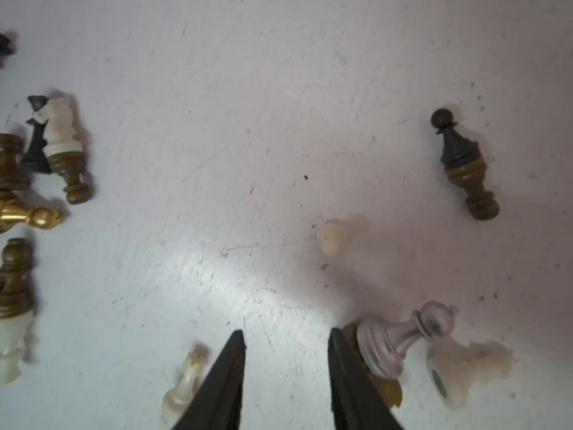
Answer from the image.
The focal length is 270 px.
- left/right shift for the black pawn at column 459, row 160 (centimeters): 7.5 right
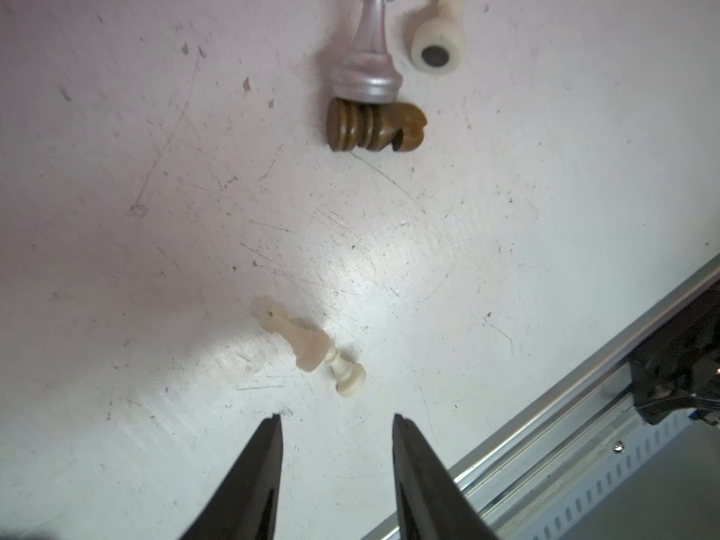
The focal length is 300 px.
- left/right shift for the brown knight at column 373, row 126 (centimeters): 1.4 right
